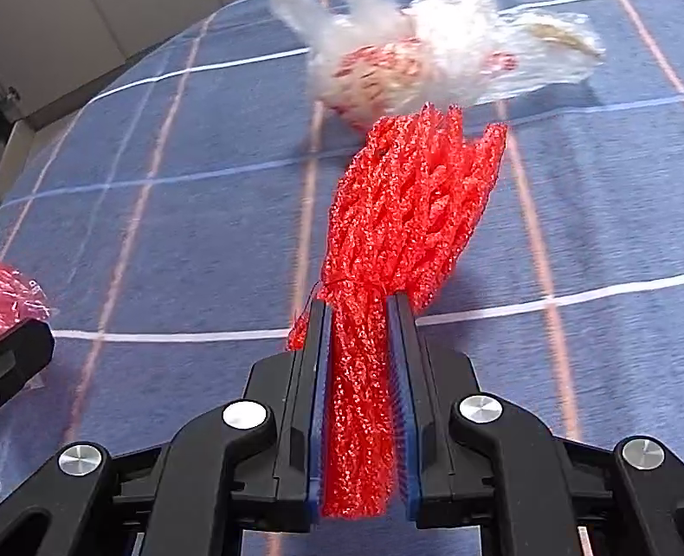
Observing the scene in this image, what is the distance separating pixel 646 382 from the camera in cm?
14.4

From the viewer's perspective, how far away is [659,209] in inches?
6.85

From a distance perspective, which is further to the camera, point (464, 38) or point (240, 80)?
point (240, 80)

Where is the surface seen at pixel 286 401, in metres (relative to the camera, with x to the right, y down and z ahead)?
(-0.009, 0.021, 0.087)

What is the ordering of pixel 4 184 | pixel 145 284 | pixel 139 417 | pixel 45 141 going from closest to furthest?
pixel 139 417 < pixel 145 284 < pixel 4 184 < pixel 45 141

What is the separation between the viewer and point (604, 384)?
0.488ft

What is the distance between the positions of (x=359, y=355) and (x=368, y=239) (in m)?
0.031

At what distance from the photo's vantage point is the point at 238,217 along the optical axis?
9.31 inches

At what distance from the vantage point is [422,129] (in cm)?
14.2

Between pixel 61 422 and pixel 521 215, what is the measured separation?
20.1 cm

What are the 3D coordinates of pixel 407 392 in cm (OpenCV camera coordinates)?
(1.1, 1.9, 8.7)

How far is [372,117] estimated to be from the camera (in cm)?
21.2

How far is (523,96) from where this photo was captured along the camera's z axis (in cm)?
22.7

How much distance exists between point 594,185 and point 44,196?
0.955 ft

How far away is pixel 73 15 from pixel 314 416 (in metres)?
1.794

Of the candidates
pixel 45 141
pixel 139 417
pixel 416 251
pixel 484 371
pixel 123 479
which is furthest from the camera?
pixel 45 141

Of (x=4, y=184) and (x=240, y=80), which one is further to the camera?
(x=4, y=184)

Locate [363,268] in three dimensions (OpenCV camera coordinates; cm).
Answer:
(0.5, -0.2, 12.7)

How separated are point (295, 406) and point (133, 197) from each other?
21.3 centimetres

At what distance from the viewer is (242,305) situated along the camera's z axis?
0.684 feet

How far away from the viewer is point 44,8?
4.456 ft

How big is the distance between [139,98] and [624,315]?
0.301 metres

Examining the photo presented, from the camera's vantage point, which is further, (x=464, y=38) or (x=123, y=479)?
(x=464, y=38)
